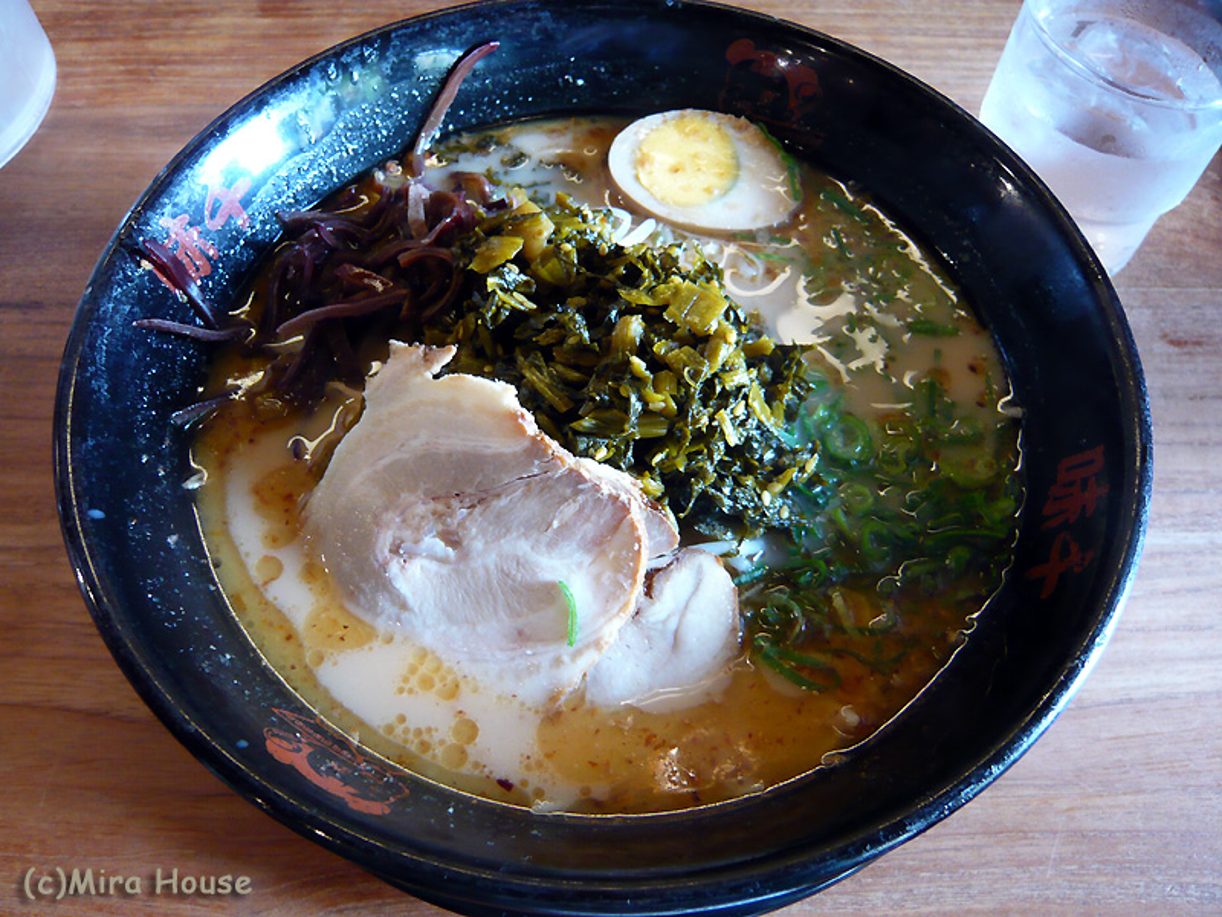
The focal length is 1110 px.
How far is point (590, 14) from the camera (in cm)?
25.0
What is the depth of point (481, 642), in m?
0.203
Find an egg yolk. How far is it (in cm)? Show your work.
Position in the image: (686, 161)
Opposite edges: (636, 164), (737, 159)
Size in the image = √((737 - 636)² + (164 - 159)²) = 101 px
Physical size ≈ 2.4 cm
Distance = focal length · physical size / size in the image = 1110 · 2.4 / 101 = 26.4 cm
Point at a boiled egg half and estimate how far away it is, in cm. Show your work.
Position in the image: (704, 171)
Opposite edges: (610, 150), (799, 193)
Size in the image = √((799 - 610)² + (193 - 150)²) = 194 px
Physical size ≈ 4.6 cm
Distance = focal length · physical size / size in the image = 1110 · 4.6 / 194 = 26.3 cm
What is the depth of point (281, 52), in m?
0.281
